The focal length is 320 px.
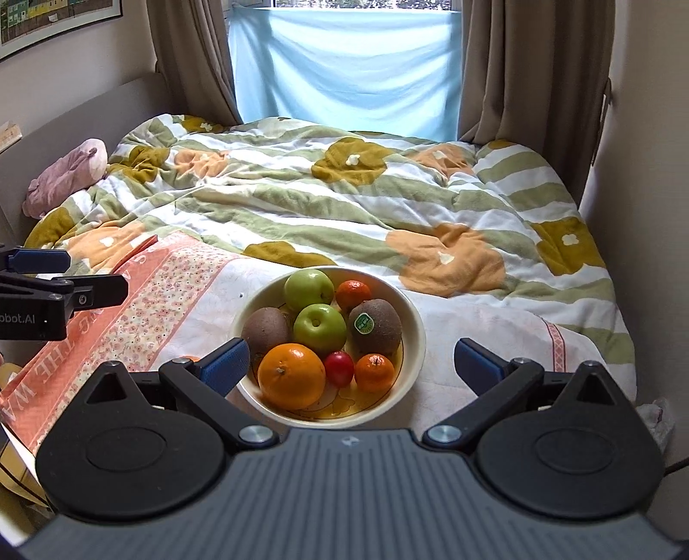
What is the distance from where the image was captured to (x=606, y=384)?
0.203 ft

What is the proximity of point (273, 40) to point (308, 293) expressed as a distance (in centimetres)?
151.6

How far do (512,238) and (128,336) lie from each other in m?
0.790

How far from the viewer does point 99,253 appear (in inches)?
28.60

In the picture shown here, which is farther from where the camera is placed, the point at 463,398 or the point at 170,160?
the point at 170,160

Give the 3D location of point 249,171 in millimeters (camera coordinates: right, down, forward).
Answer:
(-331, -314, 1013)

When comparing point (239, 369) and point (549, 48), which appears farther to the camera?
point (549, 48)

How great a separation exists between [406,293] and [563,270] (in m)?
0.489

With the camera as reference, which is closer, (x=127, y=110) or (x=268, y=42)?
(x=127, y=110)

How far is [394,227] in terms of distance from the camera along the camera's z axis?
0.799 metres

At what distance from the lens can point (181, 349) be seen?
335 millimetres

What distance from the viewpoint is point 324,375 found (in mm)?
272

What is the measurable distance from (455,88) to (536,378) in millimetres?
1477

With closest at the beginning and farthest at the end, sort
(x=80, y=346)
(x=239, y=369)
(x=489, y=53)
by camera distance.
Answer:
(x=239, y=369) → (x=80, y=346) → (x=489, y=53)

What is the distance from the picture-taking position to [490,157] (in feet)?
3.379

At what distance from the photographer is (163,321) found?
0.365m

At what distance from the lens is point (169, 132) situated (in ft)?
3.890

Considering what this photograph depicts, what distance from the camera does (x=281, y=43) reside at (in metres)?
1.281

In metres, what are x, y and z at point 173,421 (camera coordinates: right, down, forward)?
(-0.037, 0.033, 0.055)

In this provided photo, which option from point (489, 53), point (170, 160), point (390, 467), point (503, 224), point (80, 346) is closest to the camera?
point (390, 467)

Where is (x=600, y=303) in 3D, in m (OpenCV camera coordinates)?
(0.523, 0.079, 0.510)

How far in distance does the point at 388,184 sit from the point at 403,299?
580 mm

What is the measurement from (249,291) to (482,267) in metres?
0.498
